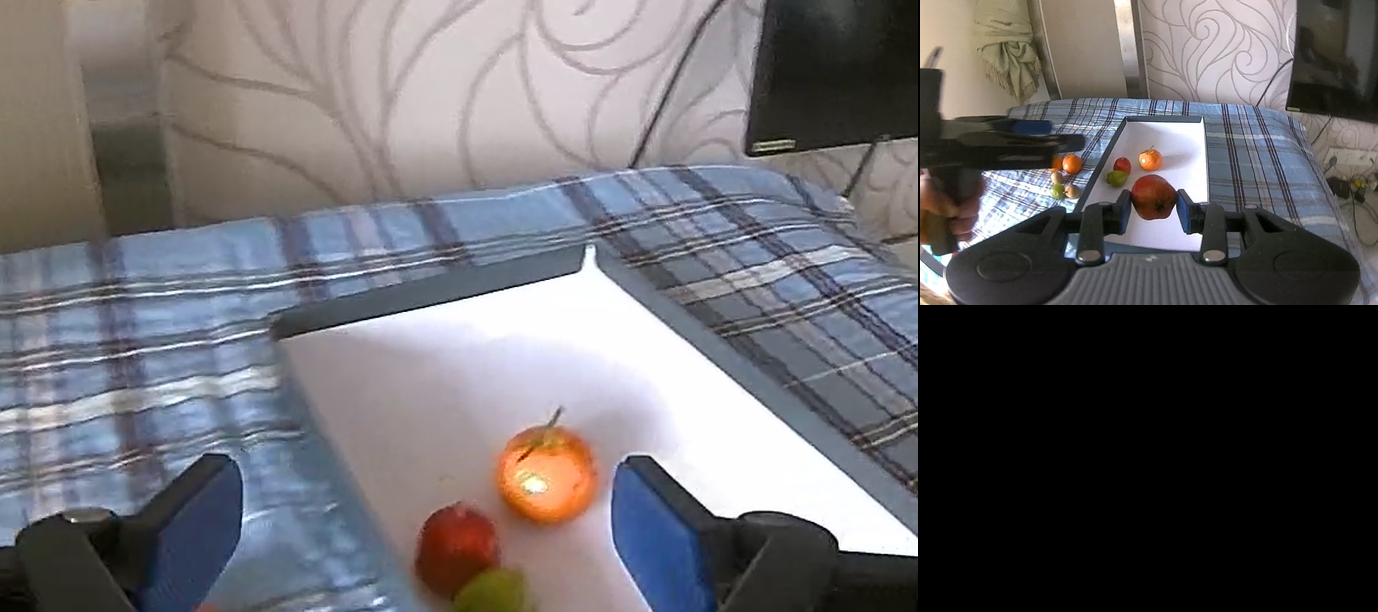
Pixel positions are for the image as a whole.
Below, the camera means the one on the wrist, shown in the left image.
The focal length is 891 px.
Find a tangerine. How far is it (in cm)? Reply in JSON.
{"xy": [546, 474], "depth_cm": 31.4}
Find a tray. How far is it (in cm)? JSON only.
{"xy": [431, 353], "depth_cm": 41.1}
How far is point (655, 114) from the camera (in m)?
0.743
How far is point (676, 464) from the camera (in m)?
0.356
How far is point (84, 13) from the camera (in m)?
0.497
